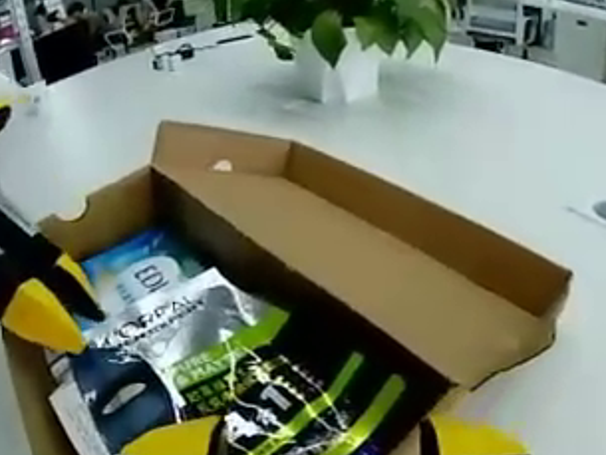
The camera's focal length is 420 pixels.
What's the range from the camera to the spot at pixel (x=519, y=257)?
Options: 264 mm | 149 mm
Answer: 264 mm
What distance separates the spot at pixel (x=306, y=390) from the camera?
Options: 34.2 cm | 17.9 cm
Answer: 17.9 cm
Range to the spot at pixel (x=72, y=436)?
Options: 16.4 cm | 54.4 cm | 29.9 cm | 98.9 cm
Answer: 16.4 cm
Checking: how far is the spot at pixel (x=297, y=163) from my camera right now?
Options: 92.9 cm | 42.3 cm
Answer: 42.3 cm
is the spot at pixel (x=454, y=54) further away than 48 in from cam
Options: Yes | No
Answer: No
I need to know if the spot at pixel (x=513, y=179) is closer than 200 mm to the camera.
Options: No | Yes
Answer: No
